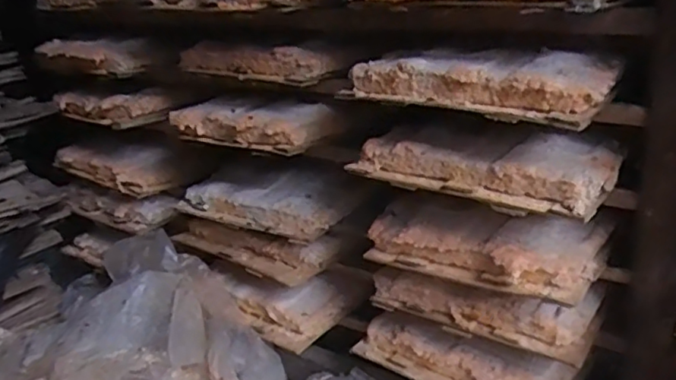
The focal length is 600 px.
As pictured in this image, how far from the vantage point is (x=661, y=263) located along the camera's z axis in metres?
0.532

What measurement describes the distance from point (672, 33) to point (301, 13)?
1.134 ft

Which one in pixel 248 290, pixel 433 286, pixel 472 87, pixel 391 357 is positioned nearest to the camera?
pixel 472 87

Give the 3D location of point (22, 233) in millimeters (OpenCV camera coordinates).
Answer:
(-429, 59, 815)

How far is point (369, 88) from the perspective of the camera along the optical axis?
56.1 centimetres

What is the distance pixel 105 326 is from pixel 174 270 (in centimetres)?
10.7

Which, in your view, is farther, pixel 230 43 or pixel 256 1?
pixel 230 43

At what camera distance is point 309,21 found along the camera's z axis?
2.114 ft

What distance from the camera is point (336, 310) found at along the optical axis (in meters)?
0.742

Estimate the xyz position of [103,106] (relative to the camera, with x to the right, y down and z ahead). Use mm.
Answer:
(-314, -112, 802)

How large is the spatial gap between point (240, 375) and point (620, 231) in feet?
1.538

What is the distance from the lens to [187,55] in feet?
2.412

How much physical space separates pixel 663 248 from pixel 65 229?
803 mm

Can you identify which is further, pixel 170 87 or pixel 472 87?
pixel 170 87

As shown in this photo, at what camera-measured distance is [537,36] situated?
0.545 m

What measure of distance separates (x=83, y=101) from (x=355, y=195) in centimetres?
40.7

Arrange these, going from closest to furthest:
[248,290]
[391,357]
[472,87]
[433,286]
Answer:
[472,87] < [433,286] < [391,357] < [248,290]

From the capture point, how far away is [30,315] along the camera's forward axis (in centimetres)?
86.3

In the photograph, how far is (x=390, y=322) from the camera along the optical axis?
0.702 metres

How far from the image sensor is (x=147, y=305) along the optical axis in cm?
76.1

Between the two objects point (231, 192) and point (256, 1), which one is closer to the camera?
point (256, 1)

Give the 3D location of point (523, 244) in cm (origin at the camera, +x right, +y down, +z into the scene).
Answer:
(17.1, 5.0, 55.0)

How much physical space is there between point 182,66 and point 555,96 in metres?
0.478
